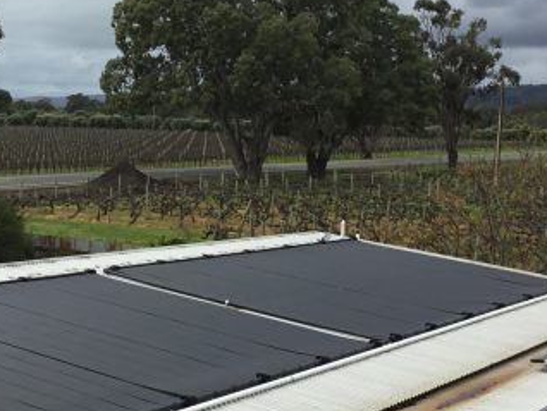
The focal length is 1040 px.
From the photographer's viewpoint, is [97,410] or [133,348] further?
[133,348]

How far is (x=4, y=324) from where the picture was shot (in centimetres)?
1042

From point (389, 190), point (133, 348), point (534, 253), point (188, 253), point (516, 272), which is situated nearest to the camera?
point (133, 348)

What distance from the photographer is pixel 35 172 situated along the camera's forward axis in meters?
68.7

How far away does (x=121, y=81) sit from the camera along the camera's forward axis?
157 feet

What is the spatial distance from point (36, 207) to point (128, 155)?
3333 cm

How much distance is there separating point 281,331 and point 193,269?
3.06m

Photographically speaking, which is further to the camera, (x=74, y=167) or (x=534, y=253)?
(x=74, y=167)

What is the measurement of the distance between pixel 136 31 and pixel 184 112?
14.5 ft

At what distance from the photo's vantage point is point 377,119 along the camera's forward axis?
2195 inches

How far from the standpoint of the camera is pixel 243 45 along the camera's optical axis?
152 ft

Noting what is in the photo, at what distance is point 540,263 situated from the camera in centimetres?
2832

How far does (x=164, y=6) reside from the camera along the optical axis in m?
46.5

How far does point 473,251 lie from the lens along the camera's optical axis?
96.2 ft

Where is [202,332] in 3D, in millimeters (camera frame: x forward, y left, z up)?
(11167, 773, -1366)

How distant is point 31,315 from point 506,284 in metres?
8.98

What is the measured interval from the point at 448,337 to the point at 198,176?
46.7 m

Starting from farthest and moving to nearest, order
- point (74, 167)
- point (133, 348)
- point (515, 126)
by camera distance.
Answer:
point (74, 167) → point (515, 126) → point (133, 348)

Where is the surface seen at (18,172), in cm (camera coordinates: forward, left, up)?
(6847, 1718, 219)

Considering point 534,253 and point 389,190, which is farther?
point 389,190

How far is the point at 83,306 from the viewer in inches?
457

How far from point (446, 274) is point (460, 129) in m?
60.2

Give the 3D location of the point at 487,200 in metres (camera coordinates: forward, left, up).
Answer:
(31.09, -6.21, 0.17)
